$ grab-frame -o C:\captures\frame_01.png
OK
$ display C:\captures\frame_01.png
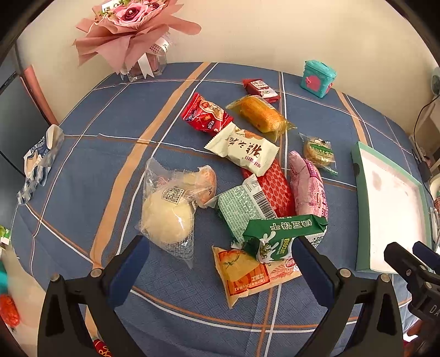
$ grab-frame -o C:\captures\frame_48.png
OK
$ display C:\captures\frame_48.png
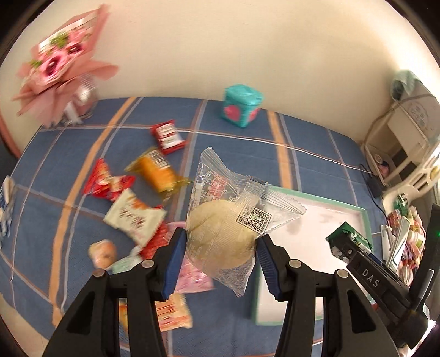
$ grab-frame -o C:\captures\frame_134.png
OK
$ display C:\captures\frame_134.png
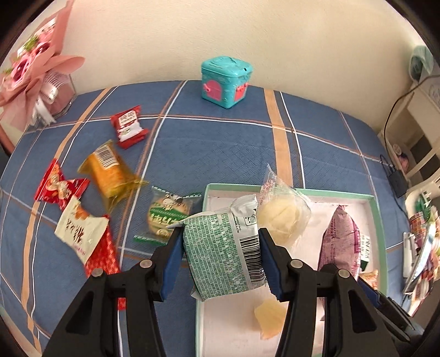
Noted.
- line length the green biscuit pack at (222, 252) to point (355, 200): 26.2cm
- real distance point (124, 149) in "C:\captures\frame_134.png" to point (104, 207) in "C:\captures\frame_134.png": 10.2cm
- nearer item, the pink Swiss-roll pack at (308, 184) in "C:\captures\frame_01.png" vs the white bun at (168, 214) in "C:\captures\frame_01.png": The white bun
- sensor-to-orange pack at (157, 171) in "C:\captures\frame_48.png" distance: 26.3cm
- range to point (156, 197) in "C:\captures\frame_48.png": 28.0cm
